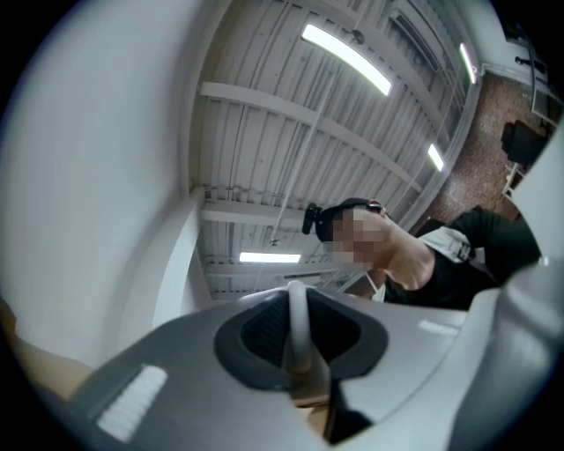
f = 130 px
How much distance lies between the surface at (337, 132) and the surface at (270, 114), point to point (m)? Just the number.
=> 0.89
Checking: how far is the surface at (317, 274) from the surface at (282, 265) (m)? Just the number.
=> 1.40
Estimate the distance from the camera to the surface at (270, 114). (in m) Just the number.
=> 1.39
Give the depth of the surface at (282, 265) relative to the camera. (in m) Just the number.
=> 3.63
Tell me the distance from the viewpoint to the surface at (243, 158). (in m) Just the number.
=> 1.68
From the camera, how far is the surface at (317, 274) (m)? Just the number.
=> 4.24
